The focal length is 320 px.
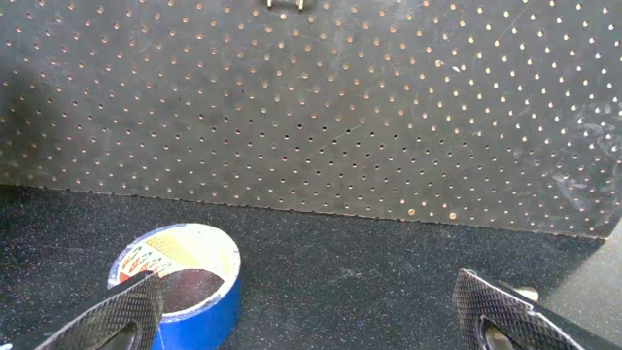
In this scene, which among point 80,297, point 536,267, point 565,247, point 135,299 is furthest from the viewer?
point 565,247

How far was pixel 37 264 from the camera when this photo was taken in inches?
10.92

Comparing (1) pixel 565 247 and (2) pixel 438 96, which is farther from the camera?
(1) pixel 565 247

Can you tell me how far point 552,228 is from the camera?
39.1cm

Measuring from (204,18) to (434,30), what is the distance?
214mm

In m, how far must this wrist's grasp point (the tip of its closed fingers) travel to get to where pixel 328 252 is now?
0.234

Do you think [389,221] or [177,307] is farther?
[389,221]

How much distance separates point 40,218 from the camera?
327 mm

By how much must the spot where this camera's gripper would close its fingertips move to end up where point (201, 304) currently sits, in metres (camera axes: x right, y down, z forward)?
(-0.070, 0.052, 0.108)

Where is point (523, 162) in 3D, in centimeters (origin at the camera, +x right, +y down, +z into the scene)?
(23.9, -1.7, 35.3)

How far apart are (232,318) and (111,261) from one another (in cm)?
13.7

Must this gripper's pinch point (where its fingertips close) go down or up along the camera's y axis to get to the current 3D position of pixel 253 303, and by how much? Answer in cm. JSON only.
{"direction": "down", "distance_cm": 7.5}

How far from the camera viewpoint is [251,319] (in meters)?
0.254

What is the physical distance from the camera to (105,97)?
0.326m

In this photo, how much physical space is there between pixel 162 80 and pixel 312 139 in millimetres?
162

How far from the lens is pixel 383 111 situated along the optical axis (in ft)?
1.075

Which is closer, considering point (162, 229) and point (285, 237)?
point (162, 229)

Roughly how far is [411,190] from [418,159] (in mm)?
38

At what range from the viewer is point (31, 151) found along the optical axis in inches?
13.85

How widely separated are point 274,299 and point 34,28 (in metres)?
0.338

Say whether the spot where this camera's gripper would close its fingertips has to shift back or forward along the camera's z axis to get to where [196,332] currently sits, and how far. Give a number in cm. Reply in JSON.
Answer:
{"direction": "forward", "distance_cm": 10.8}

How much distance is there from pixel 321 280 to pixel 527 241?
26.3 cm

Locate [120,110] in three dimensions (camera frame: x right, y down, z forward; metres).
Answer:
(-0.198, -0.071, 0.332)

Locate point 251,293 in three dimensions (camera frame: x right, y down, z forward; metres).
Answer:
(-0.050, 0.100, 0.276)

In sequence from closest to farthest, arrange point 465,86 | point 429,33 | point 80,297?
1. point 80,297
2. point 429,33
3. point 465,86

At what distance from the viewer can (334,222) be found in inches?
14.65

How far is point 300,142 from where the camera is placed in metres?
0.344
